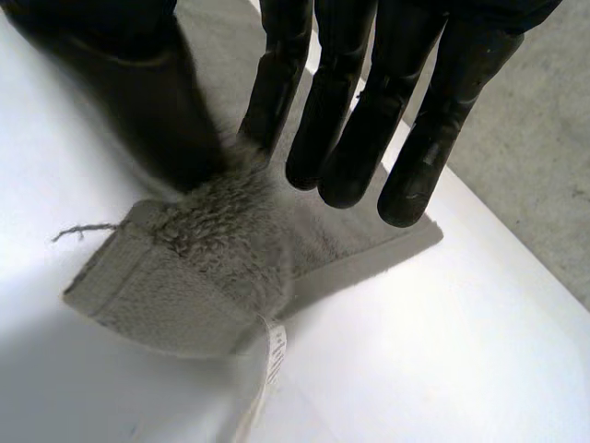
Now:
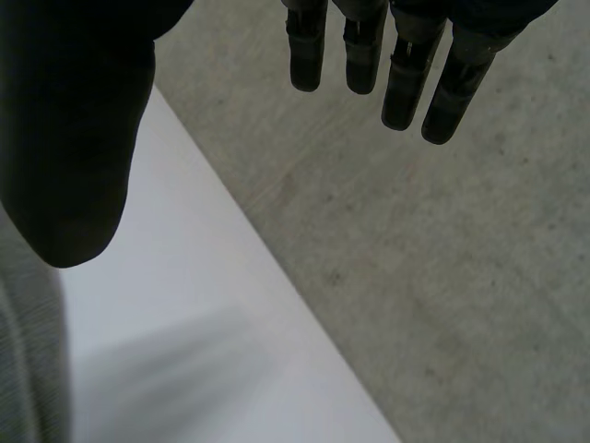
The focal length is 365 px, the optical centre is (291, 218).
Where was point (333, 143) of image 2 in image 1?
out of view
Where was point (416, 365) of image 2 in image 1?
[561, 189]
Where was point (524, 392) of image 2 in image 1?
out of view
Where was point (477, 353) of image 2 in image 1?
out of view
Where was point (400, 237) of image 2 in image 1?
[543, 53]
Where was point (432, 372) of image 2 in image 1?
[581, 193]
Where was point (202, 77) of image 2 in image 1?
out of view
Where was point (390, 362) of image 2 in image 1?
[530, 191]
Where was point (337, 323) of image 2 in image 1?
[467, 162]
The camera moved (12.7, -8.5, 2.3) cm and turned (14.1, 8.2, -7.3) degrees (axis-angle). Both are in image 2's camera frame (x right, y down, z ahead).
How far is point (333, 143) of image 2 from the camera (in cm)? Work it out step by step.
Match in image 1: out of view, so can't triangulate
Depth by eye ≈ 62.9 cm
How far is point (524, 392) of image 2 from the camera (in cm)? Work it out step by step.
Match in image 1: out of view, so can't triangulate
Depth by eye ≈ 49.9 cm
